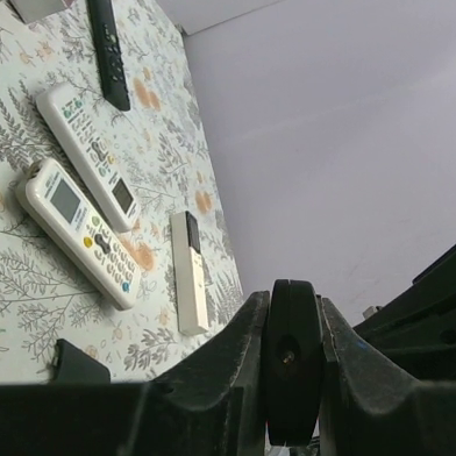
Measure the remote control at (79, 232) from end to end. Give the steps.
Real size: about 12.8 cm
Edges: (29, 170), (134, 299)
Size in the image = sqrt((134 - 29)^2 + (299 - 170)^2) = 166 px
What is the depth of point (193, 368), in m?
0.086
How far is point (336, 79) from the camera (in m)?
0.855
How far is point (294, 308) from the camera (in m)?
0.104
